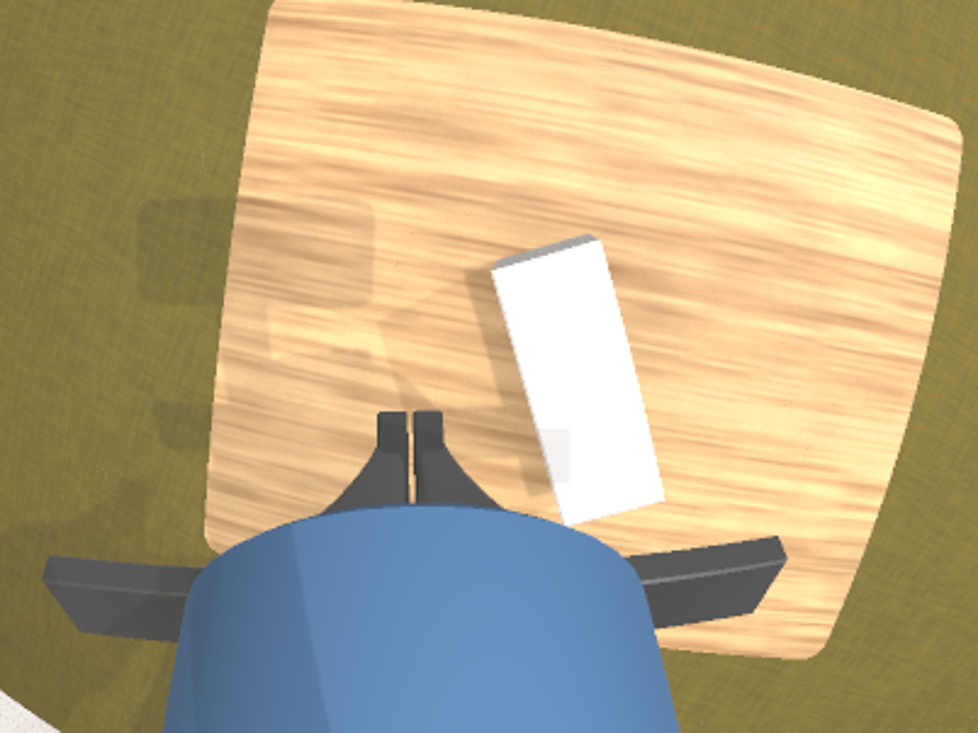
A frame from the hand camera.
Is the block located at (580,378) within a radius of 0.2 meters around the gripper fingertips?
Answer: Yes.
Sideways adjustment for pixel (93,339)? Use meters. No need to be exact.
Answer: Left: 0.16 meters.
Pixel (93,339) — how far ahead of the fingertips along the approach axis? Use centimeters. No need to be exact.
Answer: 15 centimeters.
